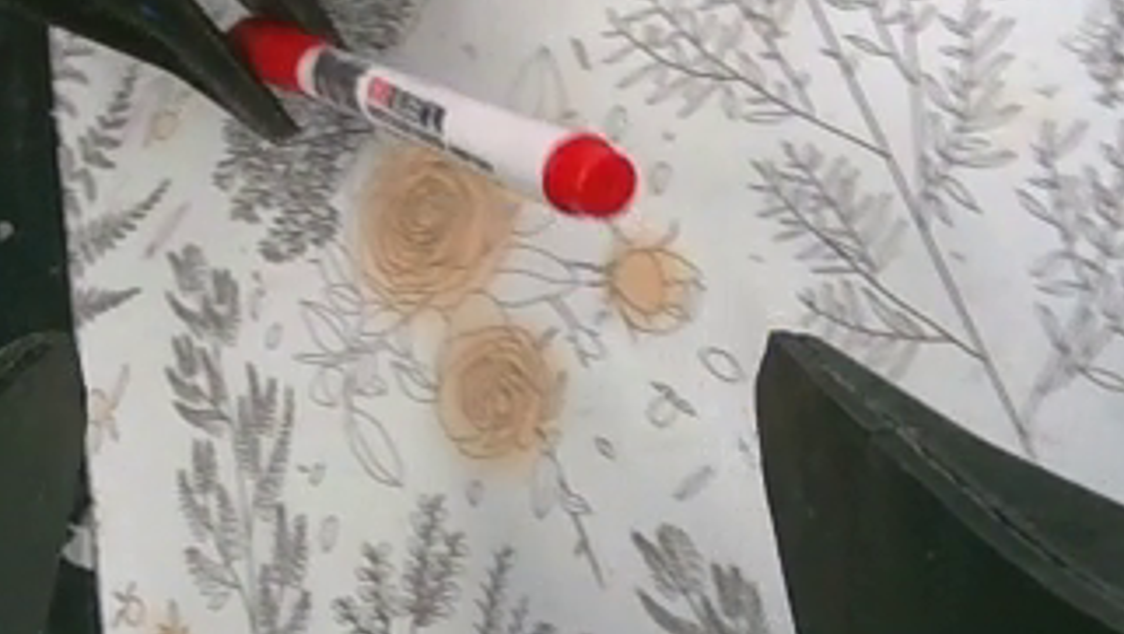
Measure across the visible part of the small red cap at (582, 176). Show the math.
True span ≈ 1.1 cm
Edge pixels: (544, 176), (635, 176)
Span in pixels = 635 − 544 = 91 px
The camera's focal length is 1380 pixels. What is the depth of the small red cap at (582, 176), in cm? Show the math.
Depth = focal length × true span / span in pixels = 1380 × 1.1 / 91 = 16.7 cm
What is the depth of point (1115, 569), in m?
0.088
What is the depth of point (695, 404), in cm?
25.3
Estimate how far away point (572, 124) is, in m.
0.285
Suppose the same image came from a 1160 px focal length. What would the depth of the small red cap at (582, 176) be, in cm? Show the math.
Depth = focal length × true span / span in pixels = 1160 × 1.1 / 91 = 14.0 cm
